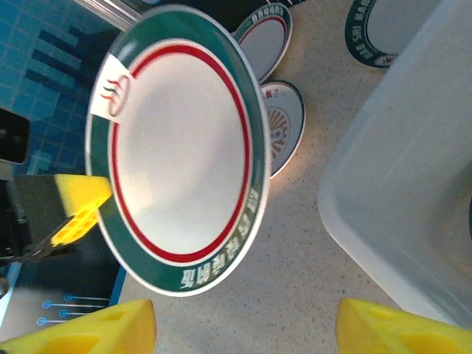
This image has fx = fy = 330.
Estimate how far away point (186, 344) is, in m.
0.533
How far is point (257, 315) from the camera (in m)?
0.446
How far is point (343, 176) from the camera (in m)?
0.208
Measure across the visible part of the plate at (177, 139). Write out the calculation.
Real span ~ 17.2 cm
Edge pixels: (177, 6), (177, 295)
Span in the image = 295 - 6 = 289 px
